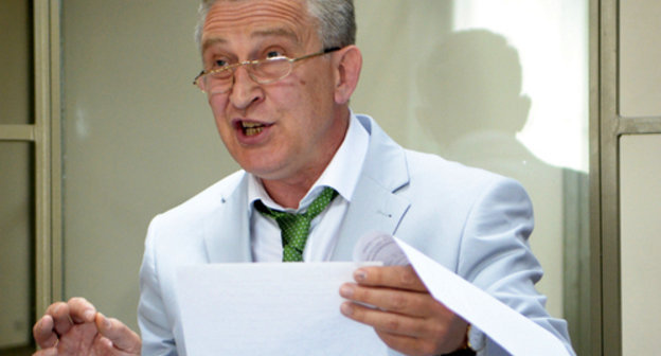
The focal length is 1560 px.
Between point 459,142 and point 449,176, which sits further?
point 459,142

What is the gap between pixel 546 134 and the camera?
204 inches

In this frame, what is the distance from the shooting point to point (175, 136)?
213 inches

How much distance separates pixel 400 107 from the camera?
5297 mm

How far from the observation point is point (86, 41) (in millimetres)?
5379

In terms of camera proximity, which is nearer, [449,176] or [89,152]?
[449,176]

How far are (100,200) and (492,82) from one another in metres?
1.41

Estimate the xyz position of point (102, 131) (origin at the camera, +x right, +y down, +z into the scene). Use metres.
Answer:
(-0.79, -0.16, 5.39)

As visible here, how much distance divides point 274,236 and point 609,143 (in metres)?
2.24

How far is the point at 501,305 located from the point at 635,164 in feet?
10.7

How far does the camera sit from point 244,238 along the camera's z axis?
10.1 ft

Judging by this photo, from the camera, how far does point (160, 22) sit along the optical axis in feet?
17.7

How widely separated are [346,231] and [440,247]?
19 centimetres

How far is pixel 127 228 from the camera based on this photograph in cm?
544

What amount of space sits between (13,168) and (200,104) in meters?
0.68

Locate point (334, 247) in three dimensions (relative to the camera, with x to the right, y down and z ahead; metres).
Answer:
(0.01, 0.13, 2.98)

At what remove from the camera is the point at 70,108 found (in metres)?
5.39

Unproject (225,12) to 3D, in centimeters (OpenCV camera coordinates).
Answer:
(-19, -30, 283)

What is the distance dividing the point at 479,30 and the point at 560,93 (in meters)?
0.35

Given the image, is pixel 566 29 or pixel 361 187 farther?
pixel 566 29

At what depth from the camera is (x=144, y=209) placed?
545cm
